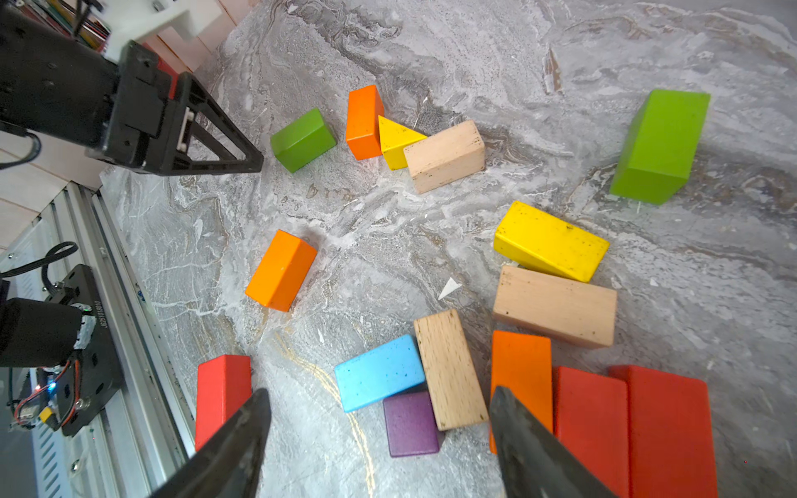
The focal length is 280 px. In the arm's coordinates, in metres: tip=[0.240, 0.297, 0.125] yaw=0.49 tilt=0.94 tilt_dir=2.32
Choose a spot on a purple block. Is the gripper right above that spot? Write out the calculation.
Purple block: at (410, 424)
Where the gripper would land: (428, 395)
Error right in the image ≈ -0.012 m
Error up in the image ≈ -0.015 m
Image right, in the arm's axes = (cos(yaw), sin(yaw)) = (cos(0.49), sin(0.49)) = (0.882, 0.471)
Image up, in the arm's axes = (-sin(yaw), cos(yaw)) = (-0.471, 0.882)
Move = error right × image right + error up × image up = -0.012 × (0.882, 0.471) + (-0.015) × (-0.471, 0.882) = (-0.004, -0.019) m
Target = tip + move = (0.240, 0.297) + (-0.004, -0.019) = (0.236, 0.278) m
Length of the move = √((-0.004)² + (-0.019)²) = 0.019 m
Lined up (within 0.02 m)? 0.019 < 0.02, so yes
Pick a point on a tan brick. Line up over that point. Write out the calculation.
Tan brick: at (451, 371)
Where the gripper would land: (428, 395)
Error right in the image ≈ 0.014 m
Error up in the image ≈ 0.012 m
Image right, in the arm's axes = (cos(yaw), sin(yaw)) = (cos(0.49), sin(0.49)) = (0.882, 0.471)
Image up, in the arm's axes = (-sin(yaw), cos(yaw)) = (-0.471, 0.882)
Move = error right × image right + error up × image up = 0.014 × (0.882, 0.471) + 0.012 × (-0.471, 0.882) = (0.007, 0.017) m
Target = tip + move = (0.240, 0.297) + (0.007, 0.017) = (0.247, 0.314) m
Length of the move = √(0.007² + 0.017²) = 0.018 m
Lined up before the move (within 0.02 m)? 0.018 < 0.02, so yes
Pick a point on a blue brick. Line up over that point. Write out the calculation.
Blue brick: at (379, 372)
Where the gripper would land: (428, 395)
Error right in the image ≈ -0.031 m
Error up in the image ≈ 0.011 m
Image right, in the arm's axes = (cos(yaw), sin(yaw)) = (cos(0.49), sin(0.49)) = (0.882, 0.471)
Image up, in the arm's axes = (-sin(yaw), cos(yaw)) = (-0.471, 0.882)
Move = error right × image right + error up × image up = -0.031 × (0.882, 0.471) + 0.011 × (-0.471, 0.882) = (-0.033, -0.005) m
Target = tip + move = (0.240, 0.297) + (-0.033, -0.005) = (0.207, 0.292) m
Length of the move = √((-0.033)² + (-0.005)²) = 0.033 m
Lined up before the move (within 0.02 m)? 0.033 ≥ 0.02, so no
